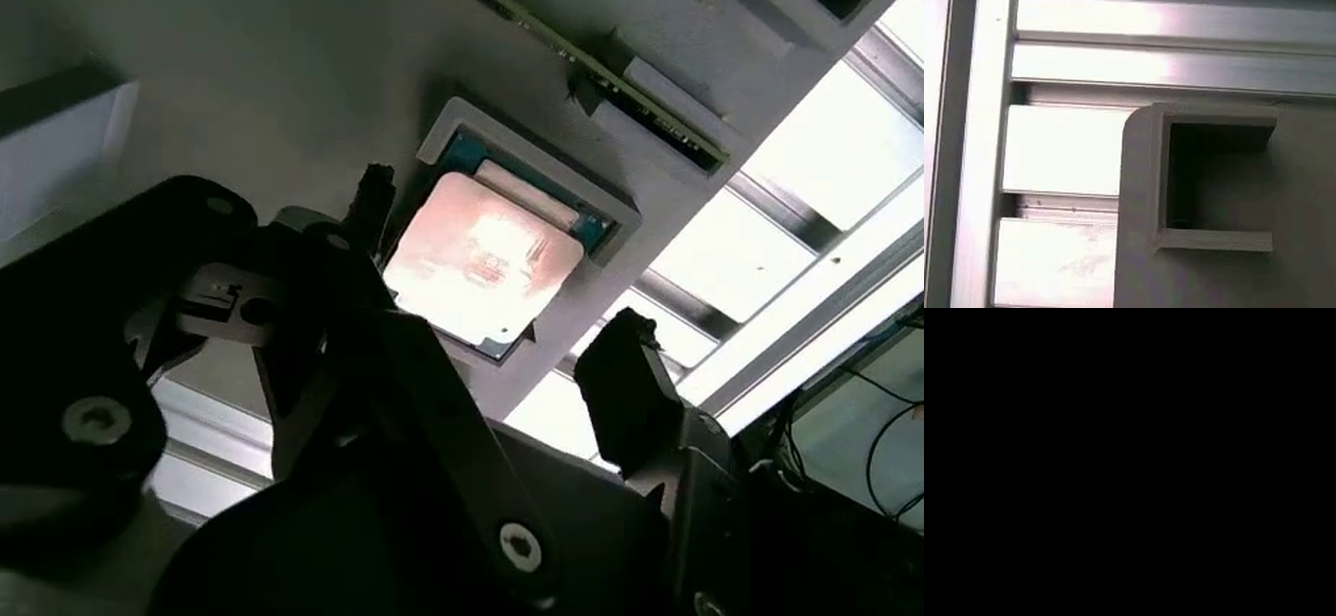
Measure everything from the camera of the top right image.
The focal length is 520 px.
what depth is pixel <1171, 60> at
It's 189 millimetres away.

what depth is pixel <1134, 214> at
It's 175 millimetres away.

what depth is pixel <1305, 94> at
It's 180 millimetres away.

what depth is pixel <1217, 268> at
It's 168 millimetres away.

